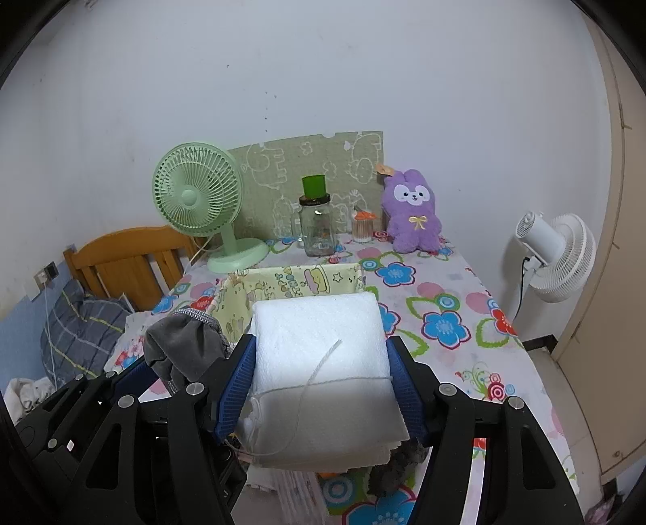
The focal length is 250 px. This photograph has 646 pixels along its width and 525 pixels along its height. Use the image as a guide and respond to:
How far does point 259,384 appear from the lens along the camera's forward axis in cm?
9.4

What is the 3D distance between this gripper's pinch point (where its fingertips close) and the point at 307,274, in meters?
0.231

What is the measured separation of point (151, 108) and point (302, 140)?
1.673 feet

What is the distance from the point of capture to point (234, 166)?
437 millimetres

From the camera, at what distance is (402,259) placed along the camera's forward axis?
1.759 feet

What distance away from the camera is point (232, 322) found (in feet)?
1.099

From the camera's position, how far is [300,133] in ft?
1.854

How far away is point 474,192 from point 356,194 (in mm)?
357

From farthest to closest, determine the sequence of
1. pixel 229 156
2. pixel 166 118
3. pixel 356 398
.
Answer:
pixel 166 118 > pixel 229 156 > pixel 356 398

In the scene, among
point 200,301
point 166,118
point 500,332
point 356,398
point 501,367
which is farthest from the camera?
point 166,118

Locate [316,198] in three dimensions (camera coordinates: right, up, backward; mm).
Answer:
(-11, 171, -524)

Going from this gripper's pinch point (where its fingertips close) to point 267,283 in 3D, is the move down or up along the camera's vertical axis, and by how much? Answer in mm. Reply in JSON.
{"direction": "up", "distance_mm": 27}

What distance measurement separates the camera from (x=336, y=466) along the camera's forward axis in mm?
80

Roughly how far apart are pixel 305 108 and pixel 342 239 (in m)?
0.365

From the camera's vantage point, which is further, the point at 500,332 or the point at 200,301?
the point at 200,301

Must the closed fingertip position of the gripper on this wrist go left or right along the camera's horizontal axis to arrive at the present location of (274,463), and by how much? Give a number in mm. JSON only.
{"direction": "left", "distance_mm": 19}

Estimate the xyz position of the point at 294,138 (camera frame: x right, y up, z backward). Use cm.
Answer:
(-7.0, 35.9, -57.2)

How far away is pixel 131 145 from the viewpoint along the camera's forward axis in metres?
0.558

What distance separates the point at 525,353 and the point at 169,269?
996 millimetres

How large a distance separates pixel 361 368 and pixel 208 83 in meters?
0.760

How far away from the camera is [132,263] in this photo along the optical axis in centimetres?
77.0

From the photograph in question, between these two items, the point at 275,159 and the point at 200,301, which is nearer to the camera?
the point at 200,301

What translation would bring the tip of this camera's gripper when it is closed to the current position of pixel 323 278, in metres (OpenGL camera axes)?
(0.002, 0.034, -0.226)

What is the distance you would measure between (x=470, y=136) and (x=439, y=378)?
0.632 m

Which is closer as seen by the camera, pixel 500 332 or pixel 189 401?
pixel 189 401

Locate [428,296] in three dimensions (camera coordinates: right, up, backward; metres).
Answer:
(0.190, -0.034, -0.415)

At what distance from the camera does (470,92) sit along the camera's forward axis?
1.463ft
